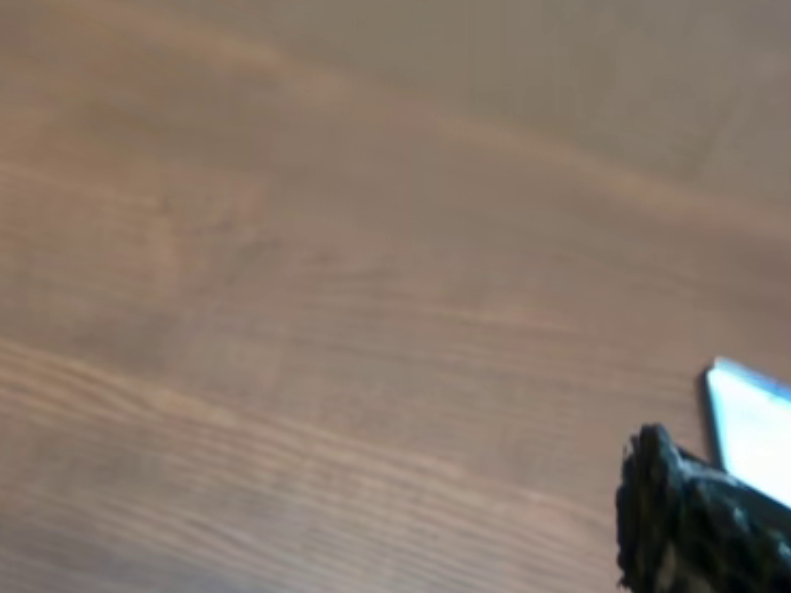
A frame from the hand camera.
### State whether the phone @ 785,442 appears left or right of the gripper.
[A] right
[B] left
[A] right

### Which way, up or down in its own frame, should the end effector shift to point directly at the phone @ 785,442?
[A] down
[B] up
[A] down

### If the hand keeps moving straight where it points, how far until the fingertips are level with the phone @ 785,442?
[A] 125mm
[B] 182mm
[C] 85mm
[B] 182mm

